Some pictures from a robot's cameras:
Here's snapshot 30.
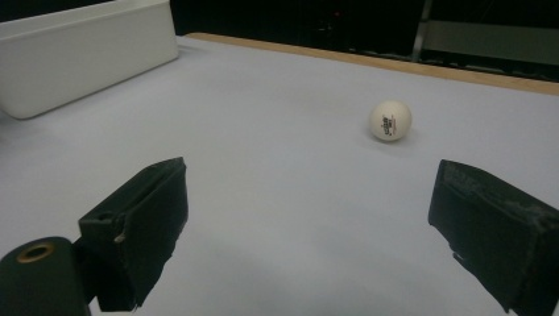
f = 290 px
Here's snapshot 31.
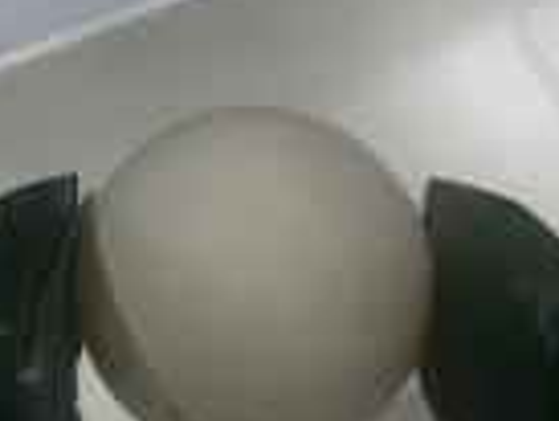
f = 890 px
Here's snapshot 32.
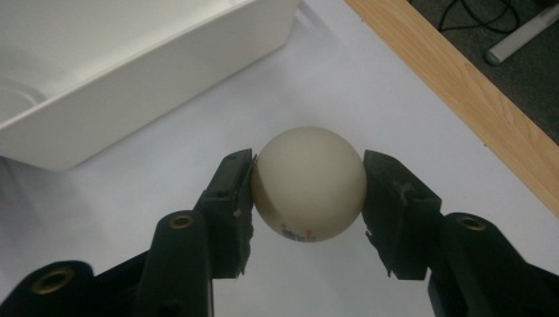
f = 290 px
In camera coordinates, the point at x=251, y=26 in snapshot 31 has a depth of 20.8 cm.
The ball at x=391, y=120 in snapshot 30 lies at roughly 26.6 cm from the camera.
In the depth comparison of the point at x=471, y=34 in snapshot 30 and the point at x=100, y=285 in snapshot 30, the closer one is the point at x=100, y=285 in snapshot 30.
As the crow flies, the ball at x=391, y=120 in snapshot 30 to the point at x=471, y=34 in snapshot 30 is 170.4 cm.
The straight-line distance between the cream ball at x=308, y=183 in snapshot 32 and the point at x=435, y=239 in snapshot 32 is 3.7 cm.
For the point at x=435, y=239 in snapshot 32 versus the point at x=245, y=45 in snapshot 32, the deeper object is the point at x=245, y=45 in snapshot 32.
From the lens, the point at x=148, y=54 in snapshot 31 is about 19.3 cm away.
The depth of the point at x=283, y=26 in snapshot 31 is 21.9 cm.
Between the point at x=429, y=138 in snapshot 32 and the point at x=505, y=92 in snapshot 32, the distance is 116.4 cm.
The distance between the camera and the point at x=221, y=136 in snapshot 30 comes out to 31.6 cm.
